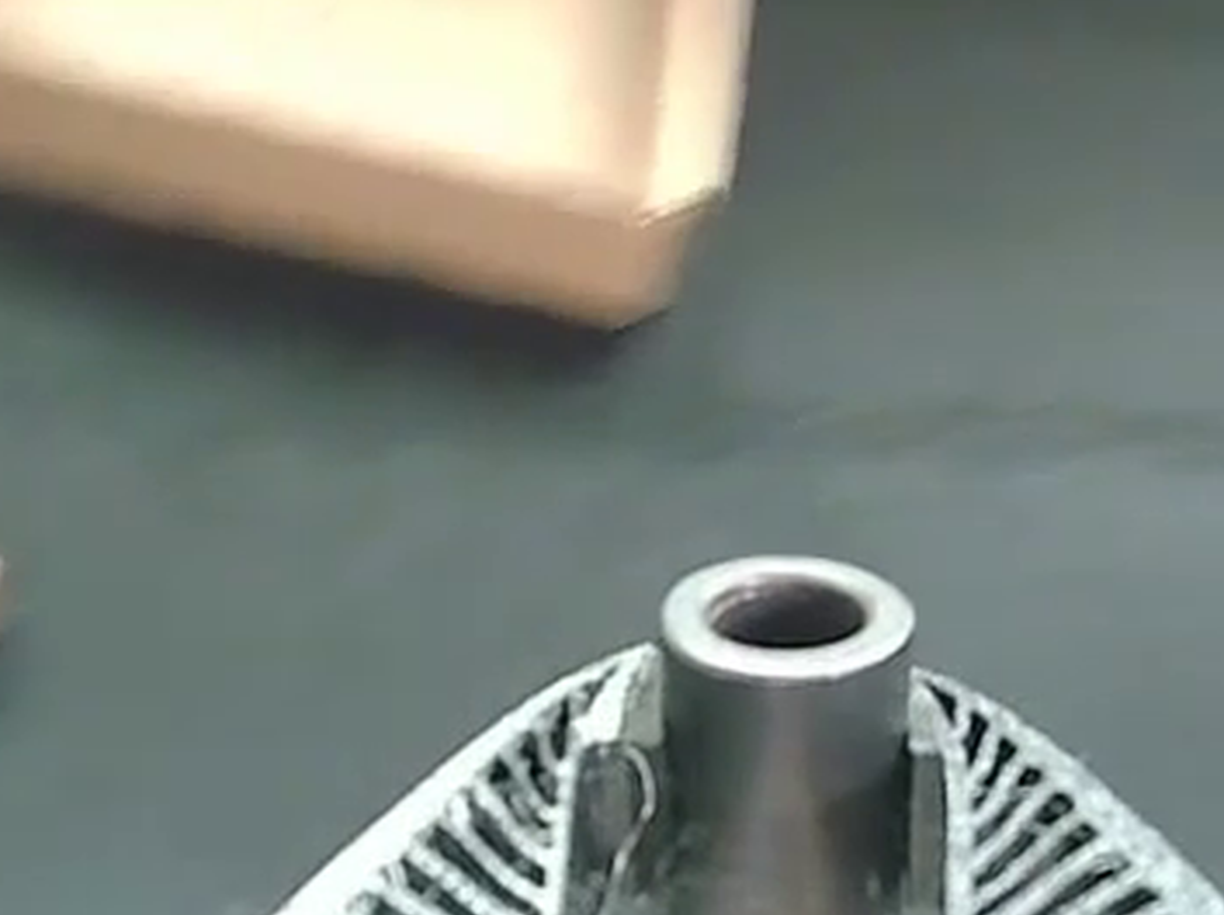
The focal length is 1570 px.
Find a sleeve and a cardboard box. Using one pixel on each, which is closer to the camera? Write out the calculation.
Sleeve: at (785, 837), depth ≈ 12.0 cm
Cardboard box: at (251, 178), depth ≈ 32.3 cm
Comparison: 12.0 < 32.3
Answer: sleeve
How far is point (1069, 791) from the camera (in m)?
0.113
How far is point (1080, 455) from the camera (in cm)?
37.3
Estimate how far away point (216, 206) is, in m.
0.331
